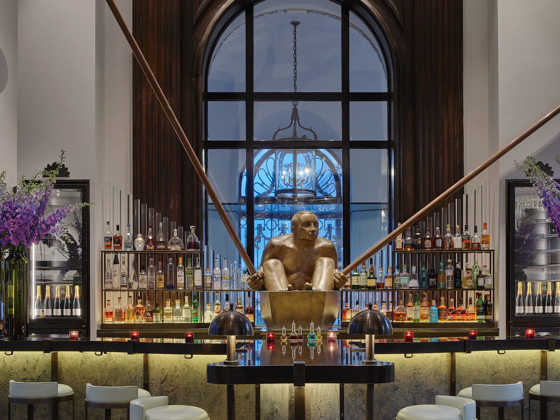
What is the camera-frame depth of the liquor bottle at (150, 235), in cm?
644.1
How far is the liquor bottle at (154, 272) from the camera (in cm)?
644.1
